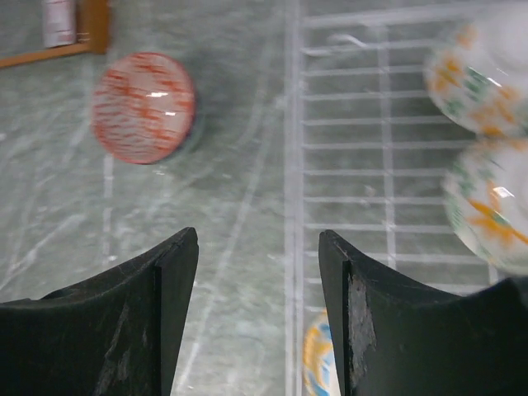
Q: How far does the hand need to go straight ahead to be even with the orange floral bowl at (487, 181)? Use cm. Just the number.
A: 9.3
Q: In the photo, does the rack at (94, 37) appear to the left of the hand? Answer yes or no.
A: yes
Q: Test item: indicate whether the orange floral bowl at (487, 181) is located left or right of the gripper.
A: right
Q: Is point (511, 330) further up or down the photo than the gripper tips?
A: down
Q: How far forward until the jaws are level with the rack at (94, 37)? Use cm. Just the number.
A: 34.7
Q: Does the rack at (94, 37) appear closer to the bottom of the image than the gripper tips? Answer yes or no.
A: no
